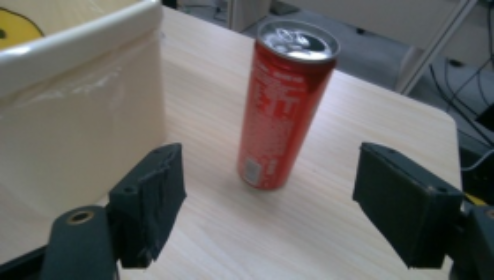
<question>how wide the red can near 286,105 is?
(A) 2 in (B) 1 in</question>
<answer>A</answer>
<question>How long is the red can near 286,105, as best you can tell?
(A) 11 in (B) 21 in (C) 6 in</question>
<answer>C</answer>
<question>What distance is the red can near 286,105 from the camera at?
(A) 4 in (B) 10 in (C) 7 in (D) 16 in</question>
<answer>C</answer>
